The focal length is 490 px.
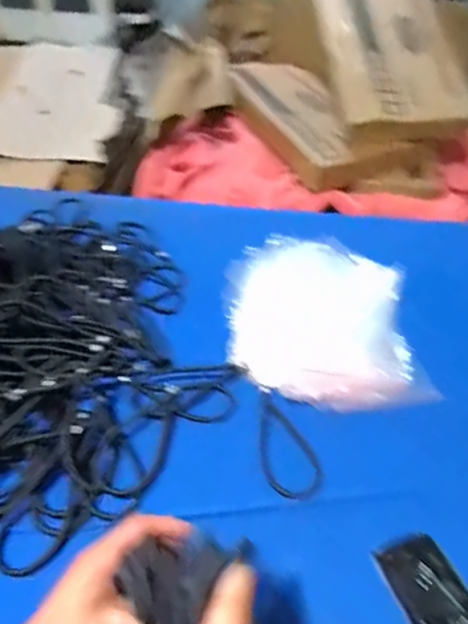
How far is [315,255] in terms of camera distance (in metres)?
0.867

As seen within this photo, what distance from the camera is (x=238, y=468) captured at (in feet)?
1.939

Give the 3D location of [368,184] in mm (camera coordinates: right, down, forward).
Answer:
(437, -414, 1622)

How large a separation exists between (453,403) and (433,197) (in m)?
1.110

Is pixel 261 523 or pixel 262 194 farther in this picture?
pixel 262 194

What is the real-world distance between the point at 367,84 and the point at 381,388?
1.598 meters

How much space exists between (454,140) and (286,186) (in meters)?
0.573

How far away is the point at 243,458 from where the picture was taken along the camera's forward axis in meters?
0.603

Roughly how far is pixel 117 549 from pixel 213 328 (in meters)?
0.504

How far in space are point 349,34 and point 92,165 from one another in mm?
1050

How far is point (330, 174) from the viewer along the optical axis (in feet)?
5.410

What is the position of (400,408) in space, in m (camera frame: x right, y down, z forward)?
(0.222, 0.129, 0.651)

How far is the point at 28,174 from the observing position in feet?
5.588

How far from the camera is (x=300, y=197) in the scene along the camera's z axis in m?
1.617

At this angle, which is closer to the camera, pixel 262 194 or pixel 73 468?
pixel 73 468

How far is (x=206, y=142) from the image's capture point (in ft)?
5.881

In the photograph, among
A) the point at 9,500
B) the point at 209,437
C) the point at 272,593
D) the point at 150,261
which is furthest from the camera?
the point at 150,261

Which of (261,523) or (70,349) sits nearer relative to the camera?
(261,523)

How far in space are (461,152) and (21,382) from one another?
1.584m

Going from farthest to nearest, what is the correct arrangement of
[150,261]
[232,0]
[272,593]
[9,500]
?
[232,0] > [150,261] > [9,500] > [272,593]

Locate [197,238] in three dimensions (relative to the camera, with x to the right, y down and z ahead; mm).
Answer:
(-73, -144, 975)

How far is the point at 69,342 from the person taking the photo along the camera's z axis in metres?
0.668

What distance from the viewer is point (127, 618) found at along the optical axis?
0.305 metres
